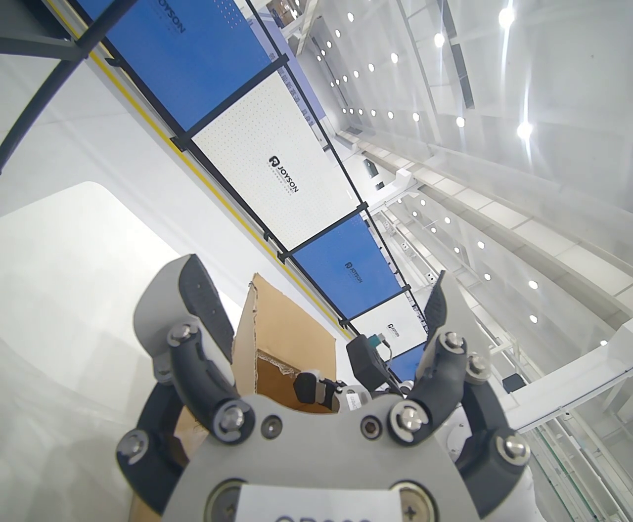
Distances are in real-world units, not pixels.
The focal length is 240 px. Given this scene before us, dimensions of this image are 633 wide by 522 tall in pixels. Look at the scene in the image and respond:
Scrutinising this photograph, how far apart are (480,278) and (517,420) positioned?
12.692 feet

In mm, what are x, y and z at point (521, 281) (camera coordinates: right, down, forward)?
(4933, 502, 5683)

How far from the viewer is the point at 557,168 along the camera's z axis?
13.201 ft

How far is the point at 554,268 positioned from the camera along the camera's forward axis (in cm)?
485.9

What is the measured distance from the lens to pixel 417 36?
16.037 feet

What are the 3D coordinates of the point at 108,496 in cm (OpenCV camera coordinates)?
(-24.3, 26.6, 23.3)

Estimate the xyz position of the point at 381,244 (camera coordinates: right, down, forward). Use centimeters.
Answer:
(74.3, -21.0, 299.5)

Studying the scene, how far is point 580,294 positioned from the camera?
445.0 centimetres

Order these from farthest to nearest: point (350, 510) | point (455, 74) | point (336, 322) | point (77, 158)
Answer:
1. point (455, 74)
2. point (336, 322)
3. point (77, 158)
4. point (350, 510)

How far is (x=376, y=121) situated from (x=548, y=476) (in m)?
11.214

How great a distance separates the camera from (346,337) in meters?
3.425

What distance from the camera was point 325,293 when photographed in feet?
10.565

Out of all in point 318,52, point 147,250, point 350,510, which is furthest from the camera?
point 318,52

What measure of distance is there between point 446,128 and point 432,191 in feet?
5.945

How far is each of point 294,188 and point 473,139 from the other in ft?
17.467

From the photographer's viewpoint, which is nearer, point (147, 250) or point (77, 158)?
point (147, 250)

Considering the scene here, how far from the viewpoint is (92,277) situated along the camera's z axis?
0.348 metres

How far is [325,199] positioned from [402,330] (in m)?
2.549

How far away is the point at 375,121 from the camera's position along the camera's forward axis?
7.823 meters

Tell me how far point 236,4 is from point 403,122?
6712 mm

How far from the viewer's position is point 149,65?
172.4cm

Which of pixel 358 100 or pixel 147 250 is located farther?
pixel 358 100
